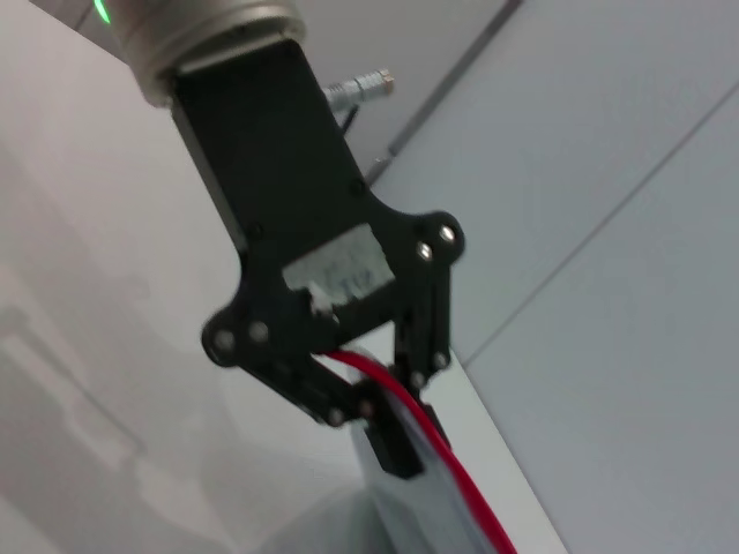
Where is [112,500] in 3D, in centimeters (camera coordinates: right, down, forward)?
(-8.1, 6.8, 21.6)

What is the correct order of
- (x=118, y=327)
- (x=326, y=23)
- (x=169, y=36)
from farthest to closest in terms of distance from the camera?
(x=326, y=23) → (x=118, y=327) → (x=169, y=36)

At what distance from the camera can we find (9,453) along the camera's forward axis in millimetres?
204

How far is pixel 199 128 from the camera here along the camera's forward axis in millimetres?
182

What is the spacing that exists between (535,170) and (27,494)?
44.4cm

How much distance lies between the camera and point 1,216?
281 millimetres

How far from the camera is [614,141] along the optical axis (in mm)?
500

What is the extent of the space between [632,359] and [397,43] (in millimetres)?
355

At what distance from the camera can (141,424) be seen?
0.811ft

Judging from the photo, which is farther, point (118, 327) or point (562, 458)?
point (562, 458)

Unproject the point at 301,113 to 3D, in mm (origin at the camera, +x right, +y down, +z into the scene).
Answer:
(-20, -44, 189)

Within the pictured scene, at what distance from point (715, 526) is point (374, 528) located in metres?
0.20

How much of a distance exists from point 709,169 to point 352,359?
34.4 centimetres

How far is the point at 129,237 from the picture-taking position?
1.093 feet

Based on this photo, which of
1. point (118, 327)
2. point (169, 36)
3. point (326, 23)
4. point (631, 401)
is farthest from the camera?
point (326, 23)

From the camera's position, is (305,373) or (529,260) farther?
(529,260)

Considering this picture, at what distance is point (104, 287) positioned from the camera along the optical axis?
0.29m

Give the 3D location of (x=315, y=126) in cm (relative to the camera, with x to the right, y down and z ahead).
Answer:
(-1.7, -4.1, 18.9)

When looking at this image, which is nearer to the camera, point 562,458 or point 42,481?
point 42,481

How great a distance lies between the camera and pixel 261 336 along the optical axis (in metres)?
0.18

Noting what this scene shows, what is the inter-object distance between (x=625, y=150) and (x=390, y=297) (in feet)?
1.18

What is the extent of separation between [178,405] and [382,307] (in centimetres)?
11.8

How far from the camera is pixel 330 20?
0.59m
